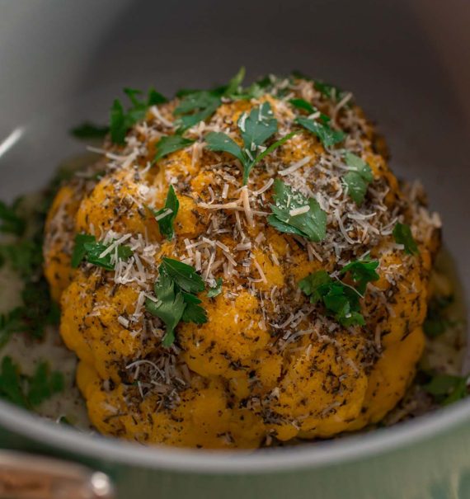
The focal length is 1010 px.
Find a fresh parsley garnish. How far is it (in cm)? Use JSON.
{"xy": [176, 297], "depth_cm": 40.2}
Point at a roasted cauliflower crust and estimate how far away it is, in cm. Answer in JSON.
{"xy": [259, 294], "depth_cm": 40.4}
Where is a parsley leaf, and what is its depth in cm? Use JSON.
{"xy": [250, 137], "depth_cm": 42.3}
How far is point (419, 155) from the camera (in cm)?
53.5
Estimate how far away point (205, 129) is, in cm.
43.4
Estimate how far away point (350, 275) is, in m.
0.42
